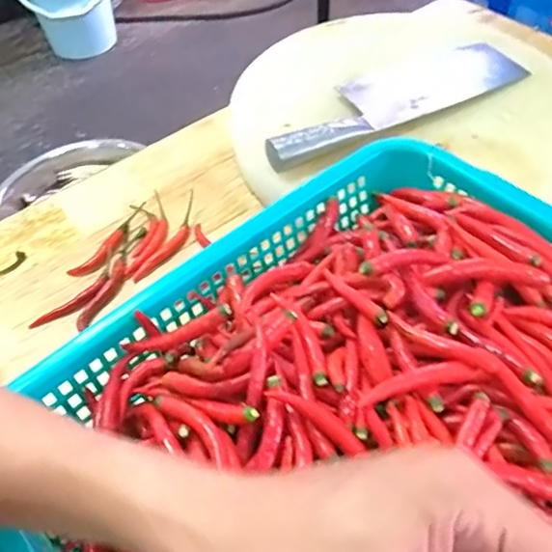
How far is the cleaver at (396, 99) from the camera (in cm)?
59.0
